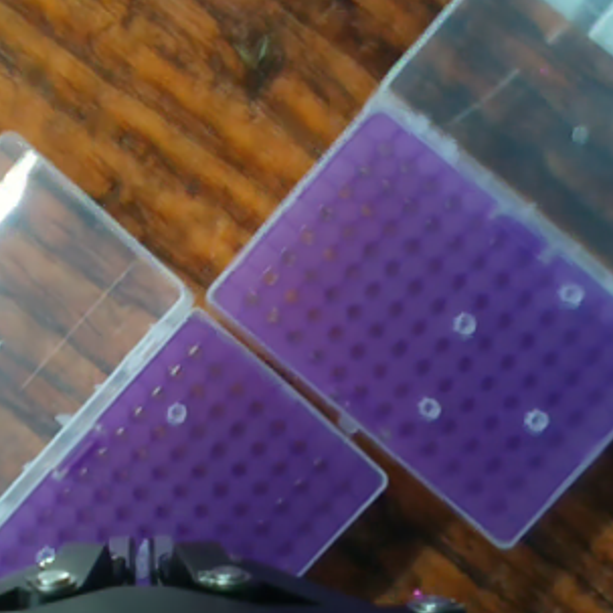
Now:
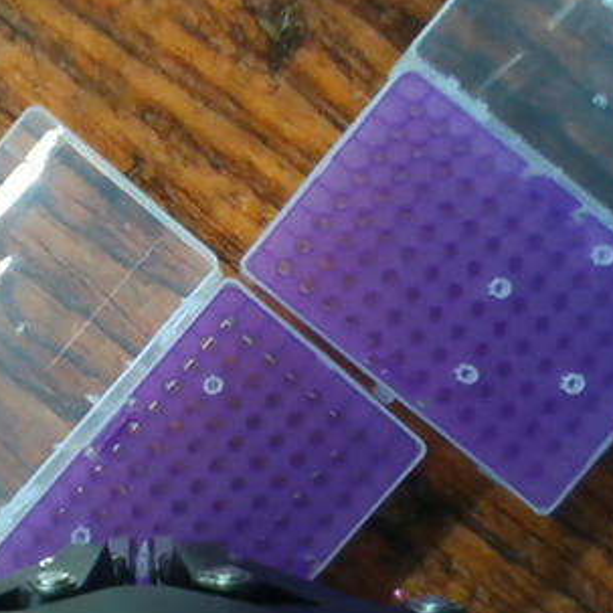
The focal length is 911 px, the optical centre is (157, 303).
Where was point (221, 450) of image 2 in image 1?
[185, 475]
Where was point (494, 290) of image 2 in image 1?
[459, 326]
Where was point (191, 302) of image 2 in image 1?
[158, 330]
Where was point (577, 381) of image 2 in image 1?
[541, 418]
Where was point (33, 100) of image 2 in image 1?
[10, 123]
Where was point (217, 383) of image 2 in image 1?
[181, 411]
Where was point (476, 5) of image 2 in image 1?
[456, 36]
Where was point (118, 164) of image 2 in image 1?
[93, 189]
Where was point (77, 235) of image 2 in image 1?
[54, 256]
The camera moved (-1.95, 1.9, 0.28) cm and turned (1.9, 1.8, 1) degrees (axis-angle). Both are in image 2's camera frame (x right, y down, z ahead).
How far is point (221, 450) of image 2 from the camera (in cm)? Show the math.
Match in image 1: (185, 475)
Lens distortion: small
Corrected for the turn = (185, 475) rotated by (-1.9, -1.8, -1) degrees = (160, 506)
Shift in x = 160 − 221 = -61 px
Pixels from centre = 160 − 157 = 3 px
Depth = (focal length × move right − pixels from centre × move ahead) / shift = (911 × (-1.95) − 3 × 0.28) / (-61) = (-1776.45 − 0.84) / (-61) = -1777.29 / (-61) = 29.1 cm
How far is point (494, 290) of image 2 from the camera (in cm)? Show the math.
Match in image 1: (459, 326)
Lens distortion: small
Corrected for the turn = (459, 326) rotated by (-1.9, -1.8, -1) degrees = (429, 351)
Shift in x = 429 − 494 = -65 px
Pixels from centre = 429 − 157 = 272 px
Depth = (focal length × move right − pixels from centre × move ahead) / shift = (911 × (-1.95) − 272 × 0.28) / (-65) = (-1776.45 − 76.16) / (-65) = -1852.61 / (-65) = 28.5 cm
